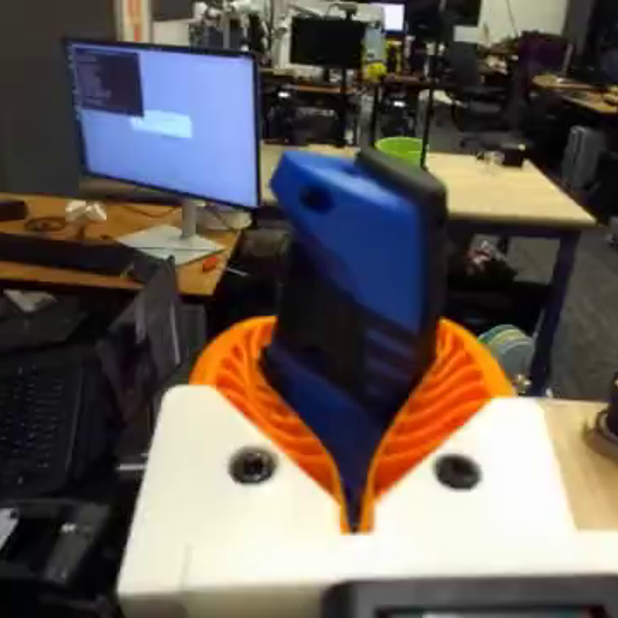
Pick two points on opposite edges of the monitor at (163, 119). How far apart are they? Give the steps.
Real size ≈ 40.3 cm
Edge pixels: (158, 188), (169, 46)
Size in the image = √((169 − 158)² + (188 − 46)²) = 142 px
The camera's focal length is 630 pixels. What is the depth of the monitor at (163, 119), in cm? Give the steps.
Depth = focal length × real size / size in the image = 630 × 40.3 / 142 = 178.8 cm
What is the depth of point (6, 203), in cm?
200.7
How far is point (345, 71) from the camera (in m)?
5.36
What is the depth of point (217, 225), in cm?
215.7
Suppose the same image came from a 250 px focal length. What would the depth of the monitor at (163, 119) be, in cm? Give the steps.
Depth = focal length × real size / size in the image = 250 × 40.3 / 142 = 71.0 cm
